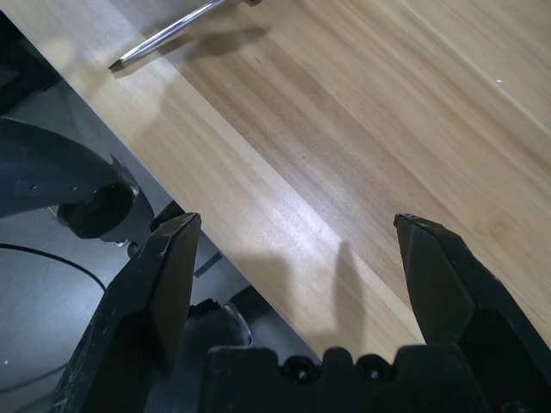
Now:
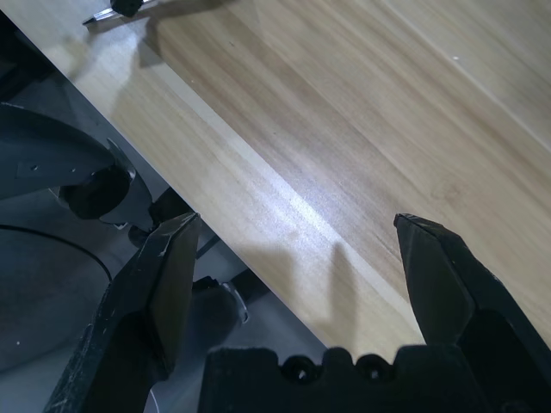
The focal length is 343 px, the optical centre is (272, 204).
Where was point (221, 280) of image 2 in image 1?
[223, 302]
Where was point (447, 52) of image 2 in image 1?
[489, 75]
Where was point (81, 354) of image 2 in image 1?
on the gripper
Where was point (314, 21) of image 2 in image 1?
[346, 38]
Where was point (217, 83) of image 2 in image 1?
[241, 101]
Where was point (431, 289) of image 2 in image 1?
on the gripper
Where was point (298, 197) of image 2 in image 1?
[329, 229]
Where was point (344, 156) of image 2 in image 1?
[380, 184]
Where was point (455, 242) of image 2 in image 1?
on the gripper
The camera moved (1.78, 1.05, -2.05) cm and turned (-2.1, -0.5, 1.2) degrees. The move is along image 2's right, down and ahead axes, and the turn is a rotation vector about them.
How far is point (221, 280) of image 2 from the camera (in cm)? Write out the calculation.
Match in image 1: (223, 302)
Lens distortion: small
Without the rotation = (223, 302) rotated by (2.1, 0.5, -1.2) degrees = (228, 289)
Shift in y = 289 - 280 = 9 px, too small to triangulate
Depth ≈ 77.3 cm
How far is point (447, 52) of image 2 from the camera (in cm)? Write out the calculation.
Match in image 1: (489, 75)
Lens distortion: small
Without the rotation = (489, 75) rotated by (2.1, 0.5, -1.2) degrees = (494, 55)
Shift in x = 494 - 447 = 47 px
Pixels from centre = 494 - 272 = 222 px
Depth = (focal length × move right - pixels from centre × move ahead) / shift = (343 × 1.78 - 222 × (-2.05)) / 47 = (610.54 - (-455.1)) / 47 = 1065.64 / 47 = 22.7 cm
